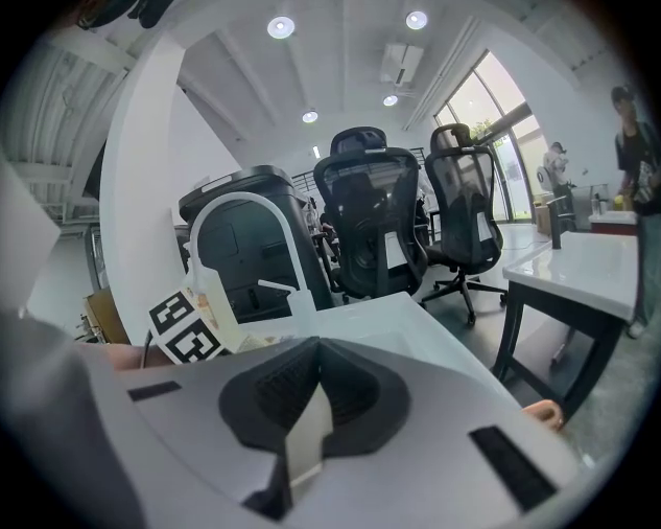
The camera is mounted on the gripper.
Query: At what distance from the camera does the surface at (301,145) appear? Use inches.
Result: around 174.9 inches
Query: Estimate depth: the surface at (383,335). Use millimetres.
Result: around 307 millimetres
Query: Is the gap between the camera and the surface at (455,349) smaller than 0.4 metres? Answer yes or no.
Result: yes
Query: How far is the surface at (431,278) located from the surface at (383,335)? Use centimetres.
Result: around 165.0 centimetres
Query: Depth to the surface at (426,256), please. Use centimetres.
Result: around 77.4 centimetres
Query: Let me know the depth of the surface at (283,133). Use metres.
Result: around 4.011 metres
